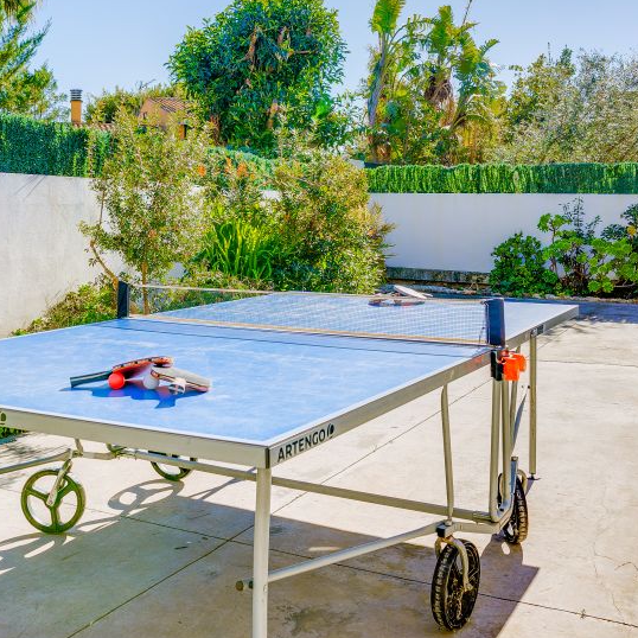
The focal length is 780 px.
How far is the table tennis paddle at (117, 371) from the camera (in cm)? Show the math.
Edge pixels: (71, 388), (172, 359)
Physical size: about 36.4 cm
Apparent size = sqrt((172 - 71)^2 + (388 - 359)^2) = 105 px
Depth = focal length * physical size / apparent size = 780 * 36.4 / 105 = 270.4 cm
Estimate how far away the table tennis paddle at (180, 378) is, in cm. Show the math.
Edge pixels: (150, 377), (210, 384)
Physical size: about 20.6 cm
Apparent size = sqrt((210 - 150)^2 + (384 - 377)^2) = 60 px
Depth = focal length * physical size / apparent size = 780 * 20.6 / 60 = 267.8 cm
